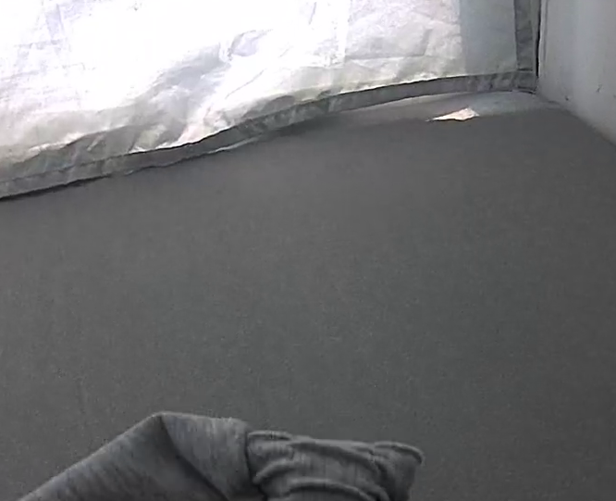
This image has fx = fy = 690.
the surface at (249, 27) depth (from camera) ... 36.3 centimetres.
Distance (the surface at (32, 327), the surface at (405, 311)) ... 15.8 centimetres.
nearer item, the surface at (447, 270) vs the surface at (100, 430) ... The surface at (100, 430).
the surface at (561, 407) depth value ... 22.1 centimetres.
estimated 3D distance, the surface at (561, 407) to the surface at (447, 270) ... 8.2 centimetres.
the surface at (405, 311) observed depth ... 26.6 centimetres.
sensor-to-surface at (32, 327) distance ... 28.3 centimetres.
